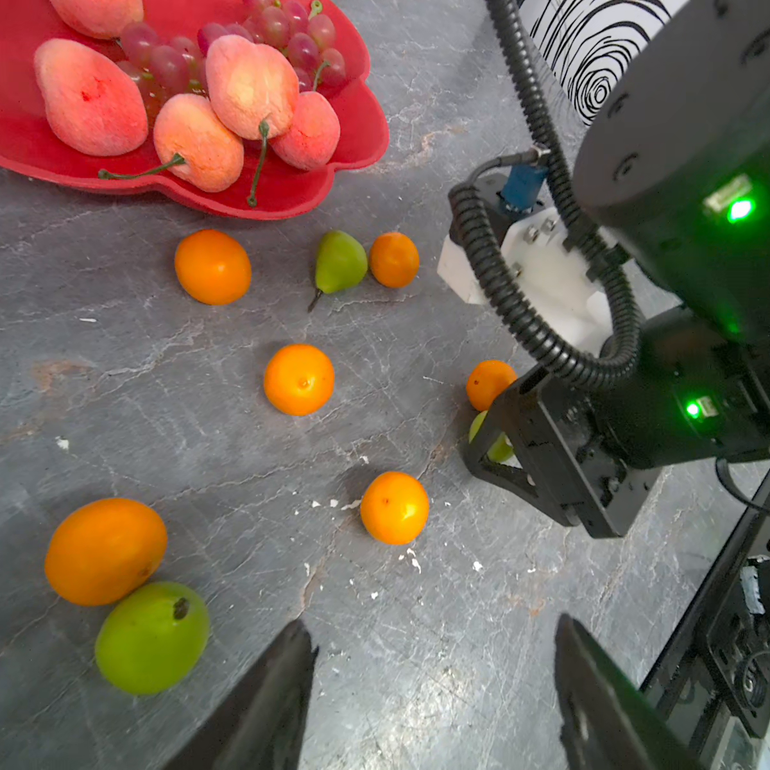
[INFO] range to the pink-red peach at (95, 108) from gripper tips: 0.25 m
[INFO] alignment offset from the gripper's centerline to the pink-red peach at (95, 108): 0.15 m left / 0.11 m up
